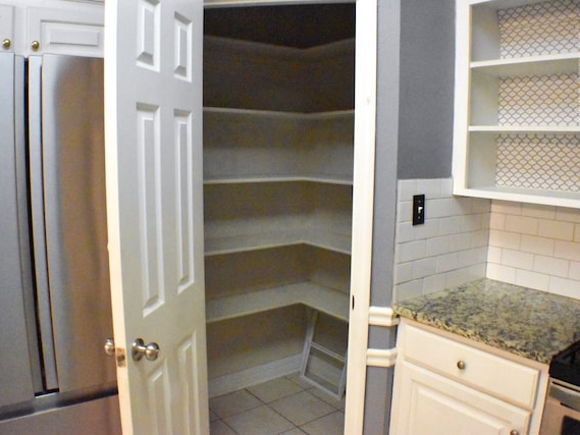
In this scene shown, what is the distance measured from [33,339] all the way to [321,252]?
1958mm

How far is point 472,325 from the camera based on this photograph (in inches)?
64.4

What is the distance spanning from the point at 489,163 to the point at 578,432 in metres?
1.16

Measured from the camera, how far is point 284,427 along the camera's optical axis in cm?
260

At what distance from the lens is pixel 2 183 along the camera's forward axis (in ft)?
5.20

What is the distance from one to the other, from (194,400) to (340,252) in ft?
4.26

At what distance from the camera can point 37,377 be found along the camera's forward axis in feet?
5.62

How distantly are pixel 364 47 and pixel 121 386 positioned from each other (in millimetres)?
1404

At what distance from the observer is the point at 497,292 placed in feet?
6.60

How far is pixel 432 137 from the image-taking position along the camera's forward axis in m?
1.88

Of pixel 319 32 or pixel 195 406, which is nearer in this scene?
pixel 195 406

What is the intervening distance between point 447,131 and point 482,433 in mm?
1165

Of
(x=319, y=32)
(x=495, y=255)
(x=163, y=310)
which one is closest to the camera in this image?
(x=163, y=310)

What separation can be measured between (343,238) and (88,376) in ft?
5.69

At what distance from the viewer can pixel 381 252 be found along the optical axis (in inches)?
70.2

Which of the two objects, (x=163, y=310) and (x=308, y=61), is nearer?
(x=163, y=310)

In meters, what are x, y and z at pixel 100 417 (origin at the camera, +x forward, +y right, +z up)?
(1.84, -0.76, -0.80)

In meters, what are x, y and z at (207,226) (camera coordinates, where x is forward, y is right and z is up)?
(2.91, -0.52, -0.06)

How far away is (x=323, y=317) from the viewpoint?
324 centimetres

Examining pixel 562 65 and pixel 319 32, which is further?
pixel 319 32

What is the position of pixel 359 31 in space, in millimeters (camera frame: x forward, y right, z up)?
(1705, 256, 689)

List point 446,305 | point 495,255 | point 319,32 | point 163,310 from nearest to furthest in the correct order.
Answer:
1. point 163,310
2. point 446,305
3. point 495,255
4. point 319,32

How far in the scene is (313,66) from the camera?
321cm
